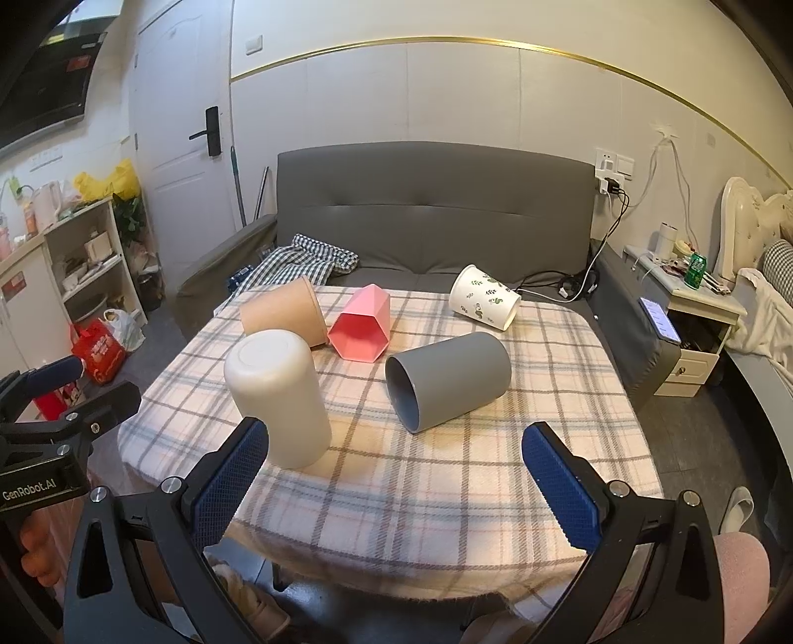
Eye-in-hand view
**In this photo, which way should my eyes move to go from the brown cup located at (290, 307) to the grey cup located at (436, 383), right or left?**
Right

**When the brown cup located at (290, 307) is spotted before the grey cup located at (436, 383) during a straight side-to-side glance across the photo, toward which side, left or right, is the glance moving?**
Right

